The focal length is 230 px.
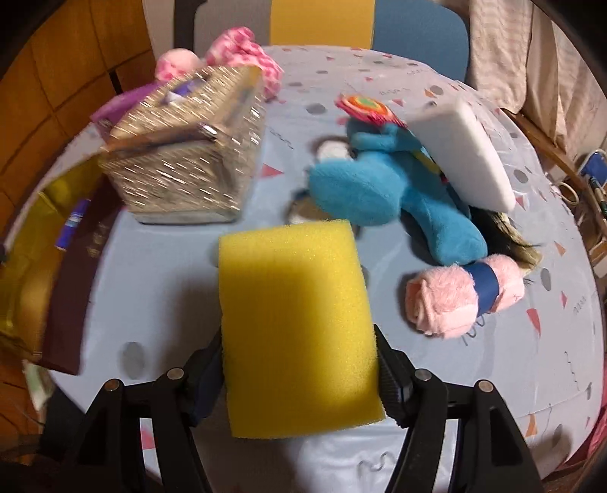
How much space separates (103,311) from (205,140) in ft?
0.567

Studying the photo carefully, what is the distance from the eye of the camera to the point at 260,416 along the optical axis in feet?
0.264

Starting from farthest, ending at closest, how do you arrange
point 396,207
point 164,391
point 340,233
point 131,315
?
point 131,315
point 396,207
point 340,233
point 164,391

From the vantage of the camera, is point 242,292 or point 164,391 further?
point 242,292

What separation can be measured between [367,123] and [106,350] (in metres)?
0.304

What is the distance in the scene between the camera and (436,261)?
0.599ft

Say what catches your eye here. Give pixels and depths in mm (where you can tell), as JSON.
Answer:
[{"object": "gold square tin", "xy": [27, 266]}, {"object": "pale blue patterned tablecloth", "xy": [455, 379]}, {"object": "ornate gold metal tissue box", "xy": [190, 159], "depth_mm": 132}, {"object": "blue band", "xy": [484, 288]}, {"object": "blue plush toy", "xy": [379, 193], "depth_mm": 129}, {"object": "white foam block", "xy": [463, 152], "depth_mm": 119}]

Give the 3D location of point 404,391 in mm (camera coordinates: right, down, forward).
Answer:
(36, 43, 65)

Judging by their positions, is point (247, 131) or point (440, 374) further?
point (247, 131)

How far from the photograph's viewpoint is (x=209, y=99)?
0.407 feet

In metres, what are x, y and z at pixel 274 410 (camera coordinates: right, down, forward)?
(-0.010, 0.059, 0.081)

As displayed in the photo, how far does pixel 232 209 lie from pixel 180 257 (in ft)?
0.203

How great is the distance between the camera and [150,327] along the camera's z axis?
15.1 centimetres

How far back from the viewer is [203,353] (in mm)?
84

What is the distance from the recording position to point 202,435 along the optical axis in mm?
116

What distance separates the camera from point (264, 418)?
80 millimetres

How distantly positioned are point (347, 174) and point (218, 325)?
0.132 metres

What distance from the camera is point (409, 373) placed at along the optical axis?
0.072 meters
